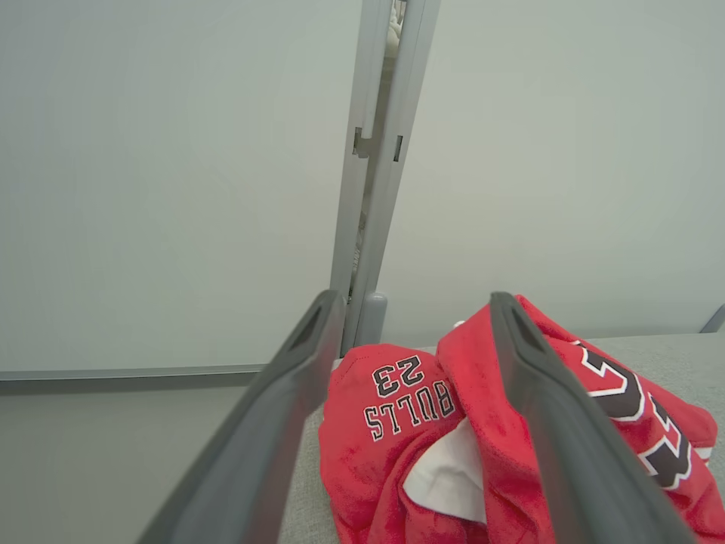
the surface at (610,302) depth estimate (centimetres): 72.4
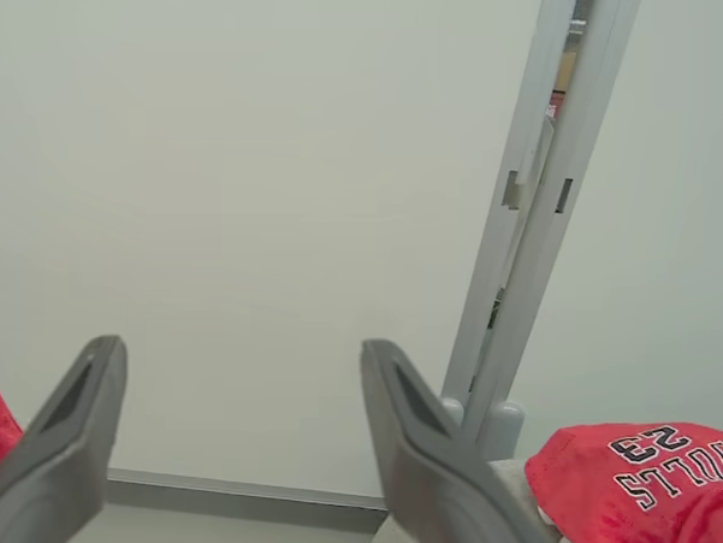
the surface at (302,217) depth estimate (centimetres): 64.8
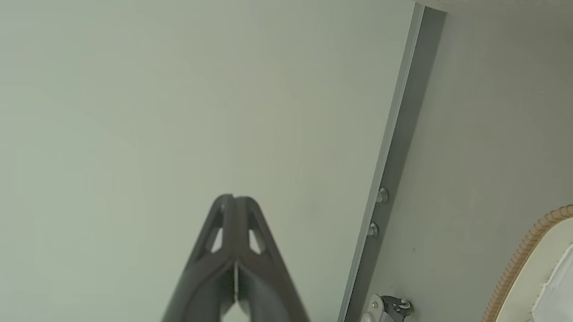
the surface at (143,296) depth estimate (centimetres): 80.1
